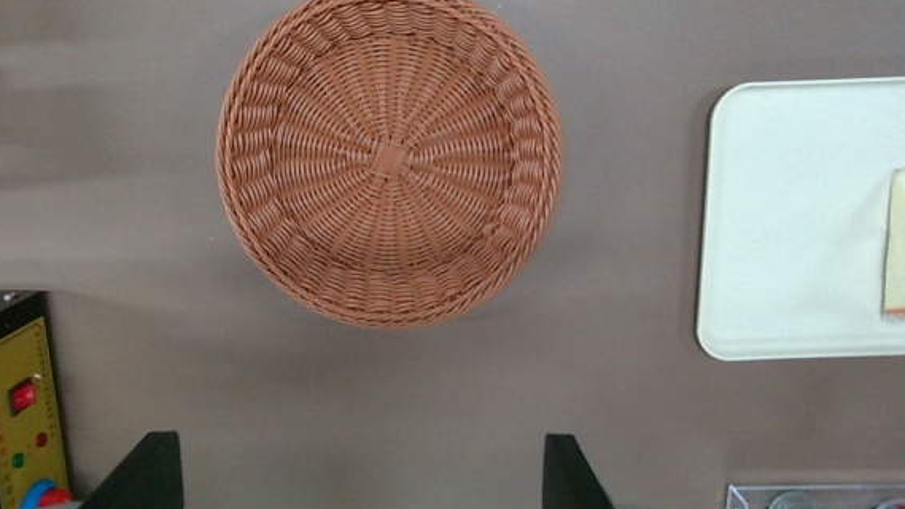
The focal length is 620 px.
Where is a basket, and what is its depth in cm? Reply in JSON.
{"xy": [388, 129], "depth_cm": 55.5}
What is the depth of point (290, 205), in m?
0.574
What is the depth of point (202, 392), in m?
0.631
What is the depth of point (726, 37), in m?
0.547
